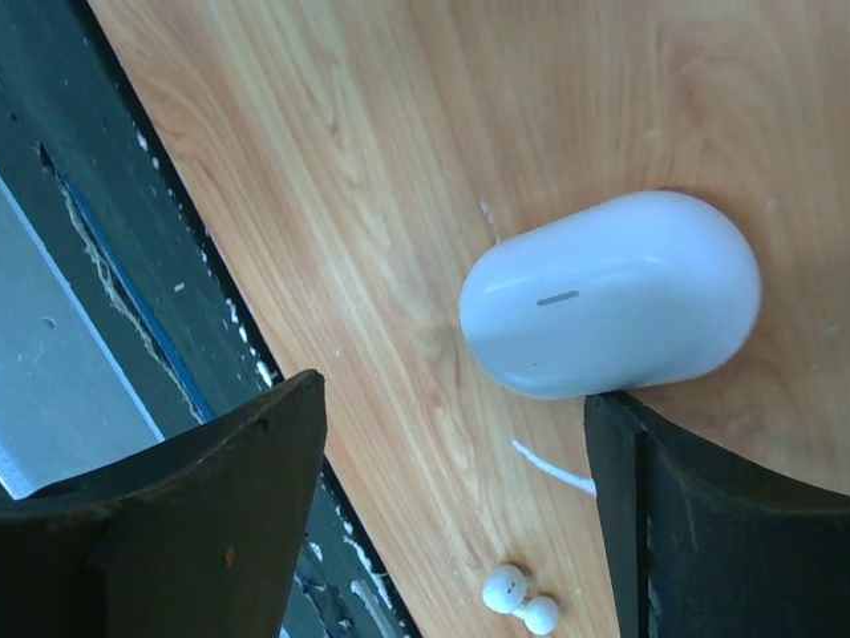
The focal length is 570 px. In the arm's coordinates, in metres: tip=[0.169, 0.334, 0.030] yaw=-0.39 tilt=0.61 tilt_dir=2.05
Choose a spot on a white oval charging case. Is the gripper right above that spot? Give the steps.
White oval charging case: pixel (610, 302)
Going straight down, the gripper lands at: (487, 350)
Gap right in the image ≈ 0.040 m
Gap up in the image ≈ 0.037 m
Image right, in the arm's axes = (cos(yaw), sin(yaw)) = (cos(-0.39), sin(-0.39)) = (0.925, -0.380)
Image up, in the arm's axes = (-sin(yaw), cos(yaw)) = (0.380, 0.925)
Move = gap right × image right + gap up × image up = 0.040 × (0.925, -0.380) + 0.037 × (0.380, 0.925) = (0.051, 0.019) m
New position = tip + move = (0.169, 0.334) + (0.051, 0.019) = (0.220, 0.353) m
Distance to move = √(0.051² + 0.019²) = 0.054 m
Lined up (within 0.02 m)? 0.054 ≥ 0.02, so no
